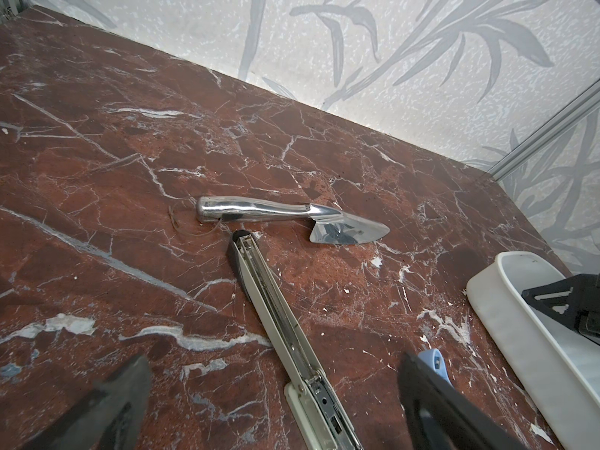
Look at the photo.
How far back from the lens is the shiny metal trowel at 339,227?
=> about 33.8 cm
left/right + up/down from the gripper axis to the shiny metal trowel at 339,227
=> right by 9.4 cm / down by 6.8 cm
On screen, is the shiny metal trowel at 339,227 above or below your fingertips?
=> above
